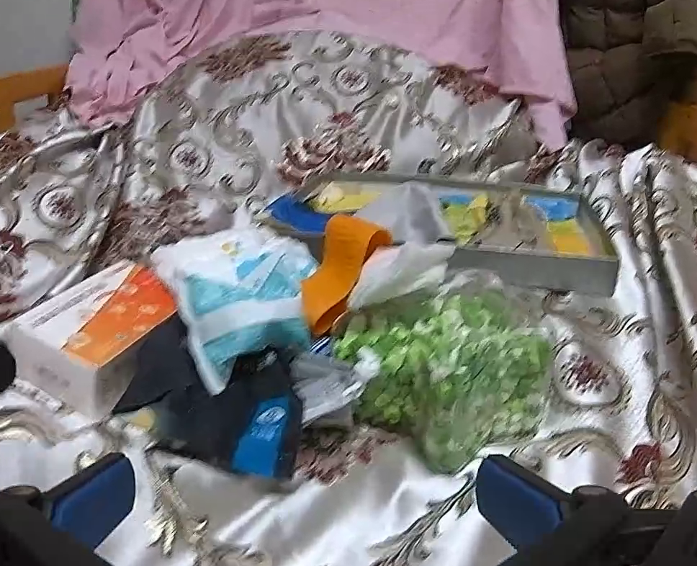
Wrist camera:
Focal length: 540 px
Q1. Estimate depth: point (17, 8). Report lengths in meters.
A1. ~1.145 meters

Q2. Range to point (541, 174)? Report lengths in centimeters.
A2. ~79.3 centimeters

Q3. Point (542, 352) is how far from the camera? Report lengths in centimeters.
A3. ~30.6 centimeters

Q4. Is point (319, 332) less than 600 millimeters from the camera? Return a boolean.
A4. true

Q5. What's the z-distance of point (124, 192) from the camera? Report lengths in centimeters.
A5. ~57.6 centimeters

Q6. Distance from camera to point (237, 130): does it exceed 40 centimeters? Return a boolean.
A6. true

